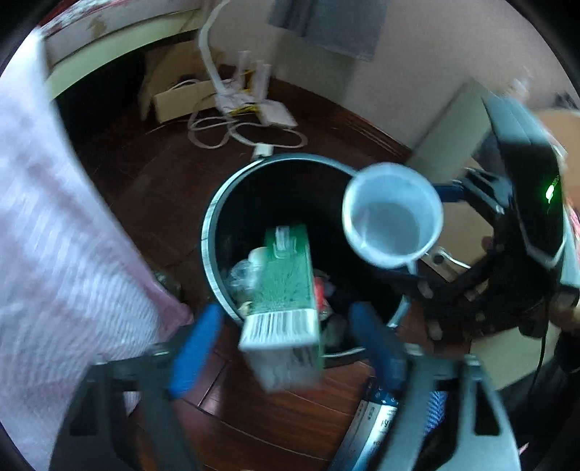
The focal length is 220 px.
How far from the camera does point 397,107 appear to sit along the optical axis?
0.550 metres

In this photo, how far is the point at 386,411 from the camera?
293mm

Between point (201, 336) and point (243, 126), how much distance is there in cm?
65.9

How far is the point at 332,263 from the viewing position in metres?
0.423

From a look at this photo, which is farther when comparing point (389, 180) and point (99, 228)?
point (389, 180)

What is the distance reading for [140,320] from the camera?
0.185 meters

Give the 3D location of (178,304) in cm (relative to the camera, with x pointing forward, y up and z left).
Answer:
(26.5, -7.7, 14.1)

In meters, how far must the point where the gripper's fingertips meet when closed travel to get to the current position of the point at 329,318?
0.264

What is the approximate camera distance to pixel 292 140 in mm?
619

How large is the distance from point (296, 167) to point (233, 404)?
413mm

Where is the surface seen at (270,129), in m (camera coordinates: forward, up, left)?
(0.620, 0.364, 0.042)

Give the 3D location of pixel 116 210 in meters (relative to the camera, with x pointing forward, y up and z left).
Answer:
(0.425, 0.089, 0.408)

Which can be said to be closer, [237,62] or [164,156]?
[164,156]

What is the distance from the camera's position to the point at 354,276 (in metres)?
0.372

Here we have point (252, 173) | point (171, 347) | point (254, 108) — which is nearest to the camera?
point (171, 347)

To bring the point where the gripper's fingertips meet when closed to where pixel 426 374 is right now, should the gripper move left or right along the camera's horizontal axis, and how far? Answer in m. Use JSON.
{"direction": "right", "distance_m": 0.052}

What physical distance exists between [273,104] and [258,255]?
1.829 ft

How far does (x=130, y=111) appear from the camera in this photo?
22.41 inches

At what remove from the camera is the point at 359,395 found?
1.237 feet

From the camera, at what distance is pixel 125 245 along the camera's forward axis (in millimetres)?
123

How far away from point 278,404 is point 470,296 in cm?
38.9

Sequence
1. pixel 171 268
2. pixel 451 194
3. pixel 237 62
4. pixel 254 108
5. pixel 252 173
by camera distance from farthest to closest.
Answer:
pixel 237 62
pixel 254 108
pixel 171 268
pixel 252 173
pixel 451 194

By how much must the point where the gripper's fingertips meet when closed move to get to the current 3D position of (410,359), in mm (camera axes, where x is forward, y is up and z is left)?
(-63, -9, -49)

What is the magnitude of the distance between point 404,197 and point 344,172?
0.352ft

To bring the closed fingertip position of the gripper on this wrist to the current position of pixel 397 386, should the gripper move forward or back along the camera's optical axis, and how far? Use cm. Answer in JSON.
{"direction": "back", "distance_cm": 7.2}

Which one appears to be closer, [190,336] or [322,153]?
[190,336]

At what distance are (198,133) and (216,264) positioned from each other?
0.549 metres
